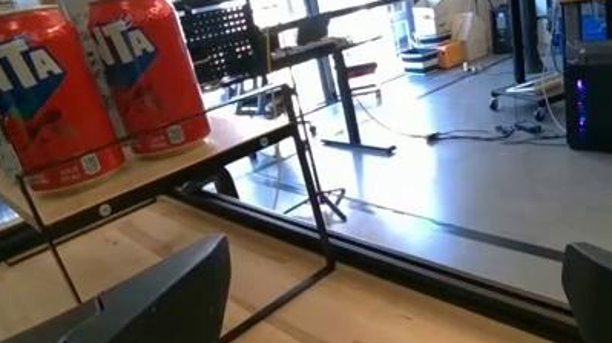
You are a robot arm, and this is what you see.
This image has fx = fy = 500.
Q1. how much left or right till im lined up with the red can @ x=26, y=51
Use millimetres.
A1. left by 222

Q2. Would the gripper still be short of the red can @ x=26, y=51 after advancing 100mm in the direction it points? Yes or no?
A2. Yes.

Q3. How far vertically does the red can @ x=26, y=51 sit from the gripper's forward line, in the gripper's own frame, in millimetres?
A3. up by 20

